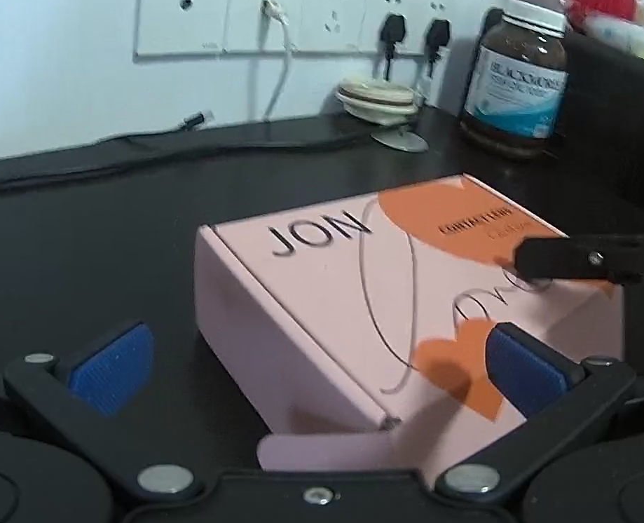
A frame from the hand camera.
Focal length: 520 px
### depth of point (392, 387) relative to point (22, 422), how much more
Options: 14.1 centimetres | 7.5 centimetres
7.5 centimetres

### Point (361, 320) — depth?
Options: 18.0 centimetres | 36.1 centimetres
18.0 centimetres

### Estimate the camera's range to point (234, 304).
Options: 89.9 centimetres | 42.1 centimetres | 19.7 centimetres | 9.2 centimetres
19.7 centimetres

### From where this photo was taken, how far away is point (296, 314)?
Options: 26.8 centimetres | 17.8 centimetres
17.8 centimetres

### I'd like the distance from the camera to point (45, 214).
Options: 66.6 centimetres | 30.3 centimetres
30.3 centimetres

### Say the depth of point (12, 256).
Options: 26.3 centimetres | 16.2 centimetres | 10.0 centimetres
26.3 centimetres

